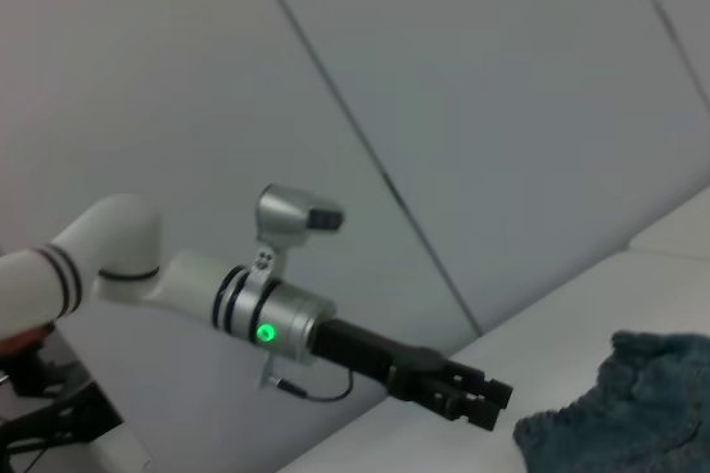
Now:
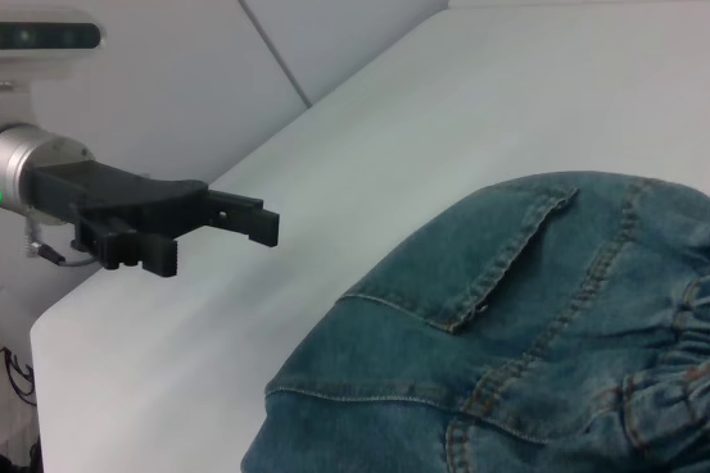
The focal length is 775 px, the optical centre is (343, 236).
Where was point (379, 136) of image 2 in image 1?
[557, 385]
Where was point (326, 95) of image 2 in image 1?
[499, 325]
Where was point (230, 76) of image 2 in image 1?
[405, 302]
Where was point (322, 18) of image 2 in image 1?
[500, 252]
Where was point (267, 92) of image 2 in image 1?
[440, 319]
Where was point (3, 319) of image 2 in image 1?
out of view
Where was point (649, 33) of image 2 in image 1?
out of view
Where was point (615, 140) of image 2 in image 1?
out of view
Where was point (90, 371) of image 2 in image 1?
out of view
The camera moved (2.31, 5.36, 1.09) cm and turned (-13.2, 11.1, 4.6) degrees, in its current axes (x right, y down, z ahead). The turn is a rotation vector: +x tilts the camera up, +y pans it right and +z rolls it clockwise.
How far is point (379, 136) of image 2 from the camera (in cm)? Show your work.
Same point in image 1: (557, 385)
Lens distortion: small
With the camera's turn undone = (557, 385) rotated by (13.2, -11.1, -4.6) degrees = (403, 192)
Shift in y = 192 - 136 = 56 px
Pixels from centre = 192 - 236 = -44 px
Depth = (focal length * move down - pixels from centre * move ahead) / shift = (775 * 5.36 - (-44) * 1.09) / 56 = (4154 - (-47.96)) / 56 = 4201.96 / 56 = 75.0 cm
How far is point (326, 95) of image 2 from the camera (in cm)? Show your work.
Same point in image 1: (499, 325)
Lens distortion: small
With the camera's turn undone = (499, 325) rotated by (13.2, -11.1, -4.6) degrees = (346, 139)
Shift in y = 139 - 95 = 44 px
Pixels from centre = 139 - 236 = -97 px
Depth = (focal length * move down - pixels from centre * move ahead) / shift = (775 * 5.36 - (-97) * 1.09) / 44 = (4154 - (-105.73)) / 44 = 4259.73 / 44 = 96.8 cm
